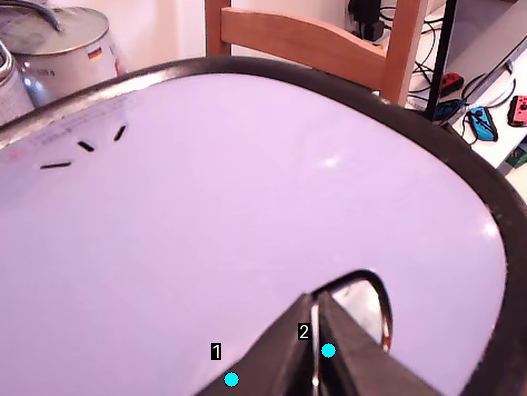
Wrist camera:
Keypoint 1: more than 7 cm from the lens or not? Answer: yes
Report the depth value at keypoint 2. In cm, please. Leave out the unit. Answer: 10.6
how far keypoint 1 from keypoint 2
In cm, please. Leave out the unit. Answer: 2.6
